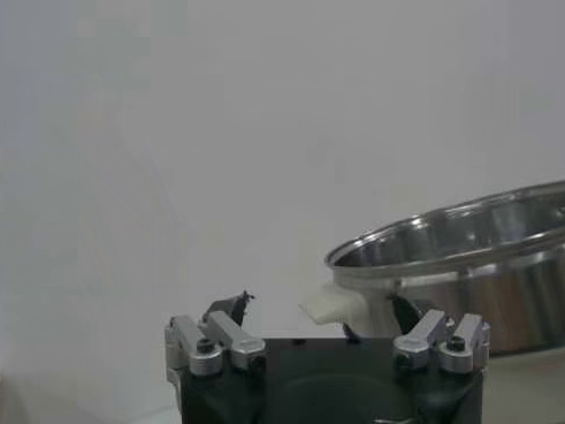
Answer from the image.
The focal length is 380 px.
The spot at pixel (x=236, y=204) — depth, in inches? approx. 27.4 in
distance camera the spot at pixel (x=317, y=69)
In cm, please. approx. 68.5 cm
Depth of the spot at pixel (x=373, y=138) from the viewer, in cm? approx. 70.1 cm
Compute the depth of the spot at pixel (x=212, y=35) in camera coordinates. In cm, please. approx. 66.7 cm
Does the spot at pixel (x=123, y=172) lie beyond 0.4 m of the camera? yes
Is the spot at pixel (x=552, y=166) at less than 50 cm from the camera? no
